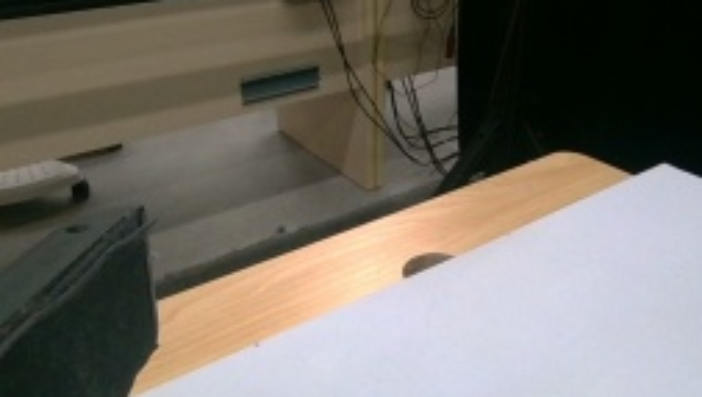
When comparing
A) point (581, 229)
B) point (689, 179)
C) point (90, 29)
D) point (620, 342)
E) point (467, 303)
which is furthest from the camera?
point (90, 29)

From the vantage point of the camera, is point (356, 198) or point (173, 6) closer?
point (173, 6)

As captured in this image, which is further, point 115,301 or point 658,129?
point 658,129

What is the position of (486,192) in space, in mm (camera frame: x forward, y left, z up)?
(530, -121, 5)

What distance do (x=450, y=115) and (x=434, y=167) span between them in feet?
0.679

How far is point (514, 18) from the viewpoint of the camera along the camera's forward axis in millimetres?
1359

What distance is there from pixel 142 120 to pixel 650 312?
1.207 metres

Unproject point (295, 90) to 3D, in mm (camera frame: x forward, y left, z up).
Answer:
(1527, 140, 275)

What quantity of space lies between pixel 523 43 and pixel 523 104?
0.167 meters

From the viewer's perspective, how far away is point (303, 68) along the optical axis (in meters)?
1.508

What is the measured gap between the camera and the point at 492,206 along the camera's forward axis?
0.508 m

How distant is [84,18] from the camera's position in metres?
1.185

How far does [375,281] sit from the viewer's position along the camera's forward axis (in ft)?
1.389

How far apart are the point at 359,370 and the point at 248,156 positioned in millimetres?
1745

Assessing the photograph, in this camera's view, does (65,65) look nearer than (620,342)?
No

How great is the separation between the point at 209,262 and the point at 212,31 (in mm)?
558

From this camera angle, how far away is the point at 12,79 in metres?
1.164

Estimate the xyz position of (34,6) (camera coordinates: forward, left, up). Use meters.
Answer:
(0.846, 0.444, 0.269)

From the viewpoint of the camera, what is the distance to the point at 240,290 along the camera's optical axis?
16.39 inches

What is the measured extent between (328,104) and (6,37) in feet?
3.048

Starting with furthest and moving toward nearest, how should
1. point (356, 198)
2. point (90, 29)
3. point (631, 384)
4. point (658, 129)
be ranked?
point (356, 198)
point (658, 129)
point (90, 29)
point (631, 384)

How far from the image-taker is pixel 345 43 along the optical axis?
1.543 m

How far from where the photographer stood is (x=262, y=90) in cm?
147.5
